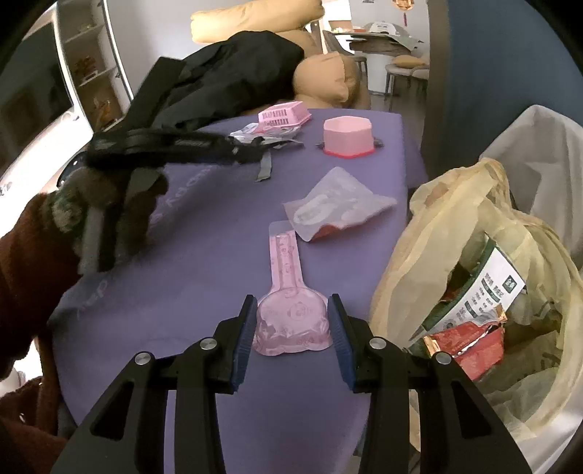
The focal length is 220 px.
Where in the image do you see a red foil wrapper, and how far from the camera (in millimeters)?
(465,341), 126 millimeters

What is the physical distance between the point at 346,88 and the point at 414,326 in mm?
516

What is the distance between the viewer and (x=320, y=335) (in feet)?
0.389

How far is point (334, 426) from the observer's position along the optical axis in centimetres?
8.7

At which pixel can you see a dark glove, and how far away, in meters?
[109, 204], 0.146 meters

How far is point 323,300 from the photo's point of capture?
0.132 m

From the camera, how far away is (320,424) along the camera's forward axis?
0.292ft

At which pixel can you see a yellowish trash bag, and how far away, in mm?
(470, 263), 185 mm

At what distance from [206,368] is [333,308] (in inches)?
2.65

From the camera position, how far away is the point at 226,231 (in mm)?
196

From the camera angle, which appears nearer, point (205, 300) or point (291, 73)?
point (205, 300)

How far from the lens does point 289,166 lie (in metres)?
0.251

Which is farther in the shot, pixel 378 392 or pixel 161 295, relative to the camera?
pixel 161 295

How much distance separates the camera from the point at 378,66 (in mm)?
1804

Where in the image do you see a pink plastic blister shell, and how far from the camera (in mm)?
[288,292], 137 mm

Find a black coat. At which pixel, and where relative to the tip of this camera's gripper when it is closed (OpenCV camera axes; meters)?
(233, 80), offset (-0.153, -0.462, 0.326)

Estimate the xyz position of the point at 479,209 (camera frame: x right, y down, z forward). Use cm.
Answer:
(18.0, -3.4, 16.0)

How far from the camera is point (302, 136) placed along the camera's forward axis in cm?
30.5

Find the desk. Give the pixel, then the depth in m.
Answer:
(204, 255), 0.182 m

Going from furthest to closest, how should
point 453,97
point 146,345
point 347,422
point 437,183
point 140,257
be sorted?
1. point 453,97
2. point 140,257
3. point 437,183
4. point 146,345
5. point 347,422

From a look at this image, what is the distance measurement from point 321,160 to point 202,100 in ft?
1.325

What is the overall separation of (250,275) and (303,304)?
0.160 ft

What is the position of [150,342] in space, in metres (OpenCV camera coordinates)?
(-0.107, 0.073, 0.134)
